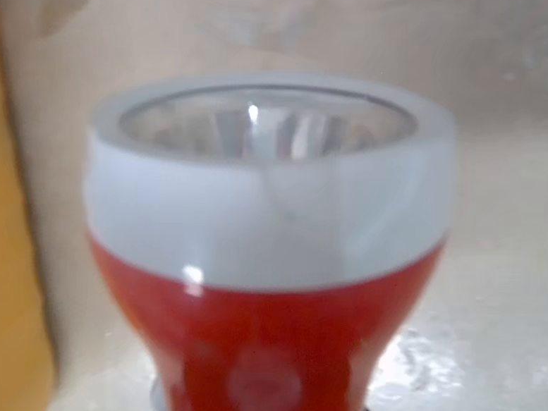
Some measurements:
lens-to-spot at (449,278) distance: 18 cm
direct distance the spot at (408,29)–the spot at (508,173): 6 cm
camera-to-spot at (427,24) distance: 17 cm
depth at the spot at (408,29): 17 cm
depth to the spot at (508,173): 17 cm
